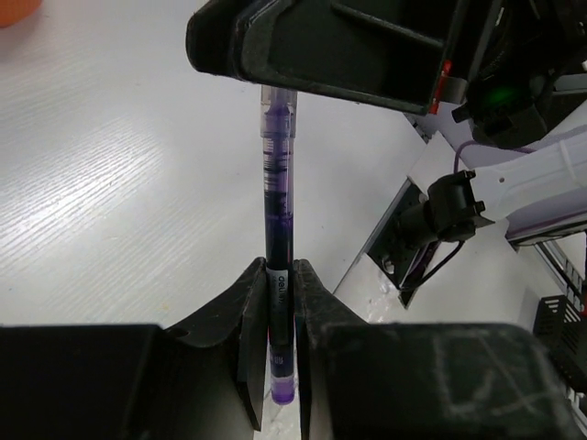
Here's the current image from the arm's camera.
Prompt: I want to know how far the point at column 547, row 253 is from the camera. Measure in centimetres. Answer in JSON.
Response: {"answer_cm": 88.0}

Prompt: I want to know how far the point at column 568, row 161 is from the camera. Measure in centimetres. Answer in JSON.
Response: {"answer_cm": 38.8}

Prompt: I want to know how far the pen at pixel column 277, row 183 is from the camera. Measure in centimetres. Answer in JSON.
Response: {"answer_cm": 10.3}

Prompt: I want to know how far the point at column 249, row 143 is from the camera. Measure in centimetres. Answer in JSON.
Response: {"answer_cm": 47.1}

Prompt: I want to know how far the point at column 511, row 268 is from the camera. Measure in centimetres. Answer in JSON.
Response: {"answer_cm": 76.0}

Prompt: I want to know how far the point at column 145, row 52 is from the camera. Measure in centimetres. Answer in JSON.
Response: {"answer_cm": 42.7}

